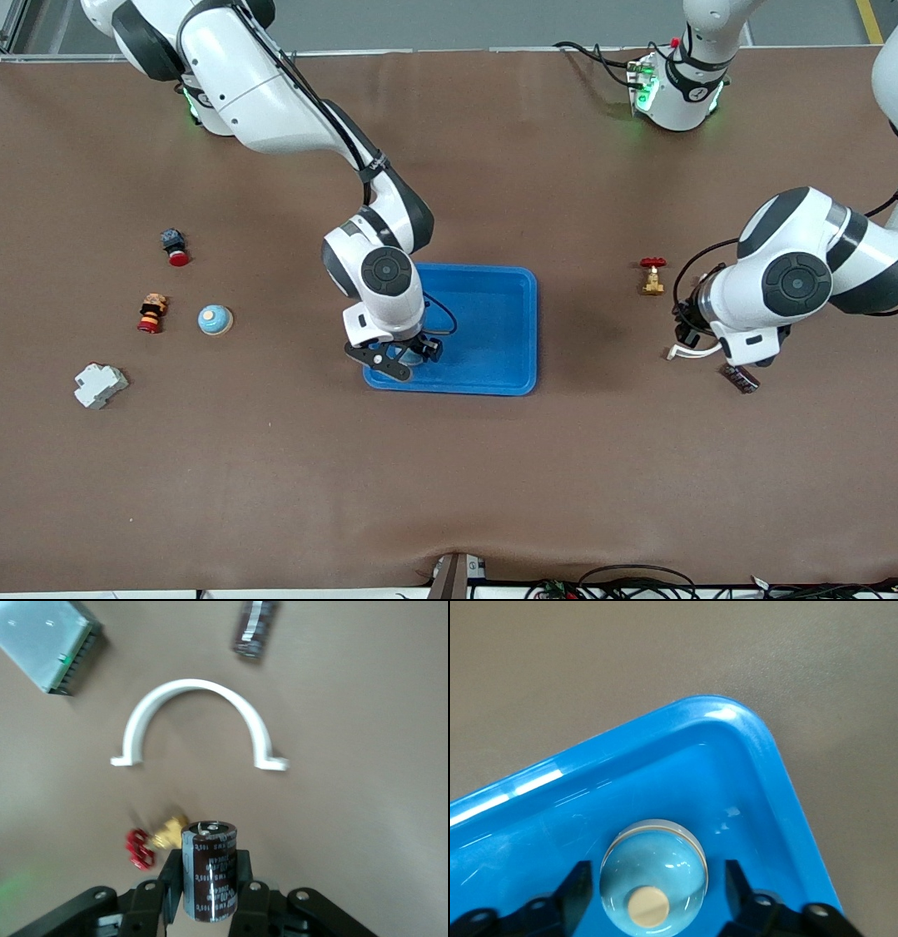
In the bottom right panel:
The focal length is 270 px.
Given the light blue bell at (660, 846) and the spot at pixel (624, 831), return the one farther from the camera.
The spot at pixel (624, 831).
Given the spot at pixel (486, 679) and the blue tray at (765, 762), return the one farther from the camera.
The spot at pixel (486, 679).
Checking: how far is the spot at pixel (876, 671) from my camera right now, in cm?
16.4 centimetres.
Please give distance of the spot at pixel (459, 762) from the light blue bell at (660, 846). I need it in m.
0.142 metres.
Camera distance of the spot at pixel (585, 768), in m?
0.135 metres.
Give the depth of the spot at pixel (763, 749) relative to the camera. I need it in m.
0.136 metres.
